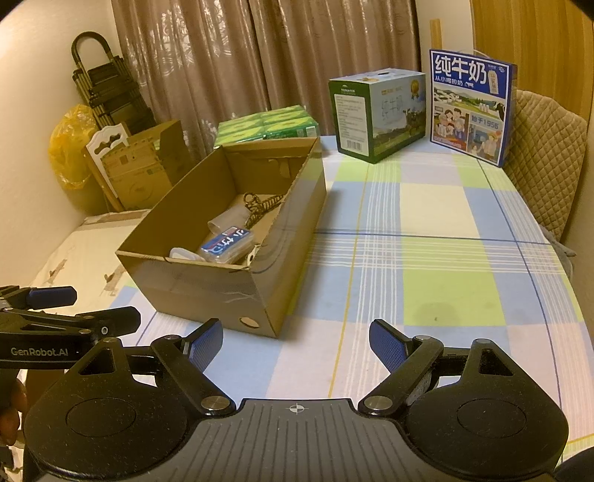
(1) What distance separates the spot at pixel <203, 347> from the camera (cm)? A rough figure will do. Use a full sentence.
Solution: As far as I can tell, the spot at pixel <203, 347> is 10 cm from the camera.
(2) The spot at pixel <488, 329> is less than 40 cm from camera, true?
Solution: Yes
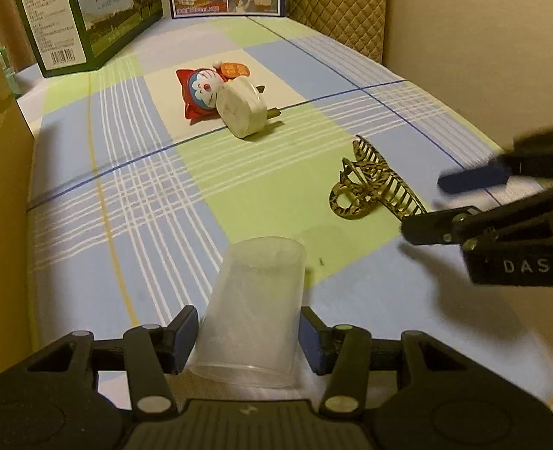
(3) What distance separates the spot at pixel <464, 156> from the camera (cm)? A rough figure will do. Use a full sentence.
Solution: As far as I can tell, the spot at pixel <464, 156> is 28 cm from the camera.
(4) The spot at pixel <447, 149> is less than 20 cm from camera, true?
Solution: No
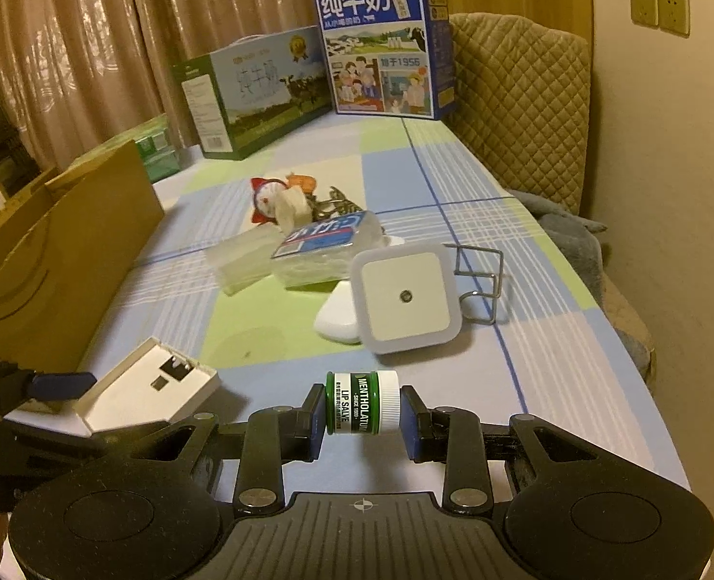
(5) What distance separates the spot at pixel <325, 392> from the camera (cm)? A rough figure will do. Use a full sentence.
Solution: As far as I can tell, the spot at pixel <325, 392> is 13 cm from the camera.
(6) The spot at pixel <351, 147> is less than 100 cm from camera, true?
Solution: Yes
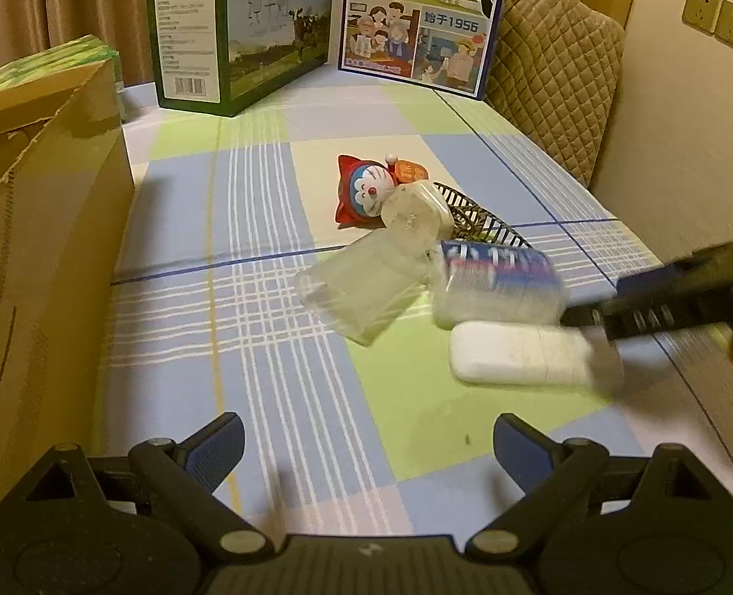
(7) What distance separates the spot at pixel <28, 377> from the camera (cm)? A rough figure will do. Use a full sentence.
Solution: As far as I can tell, the spot at pixel <28, 377> is 13 cm from the camera.
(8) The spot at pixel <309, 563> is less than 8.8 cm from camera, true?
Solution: Yes
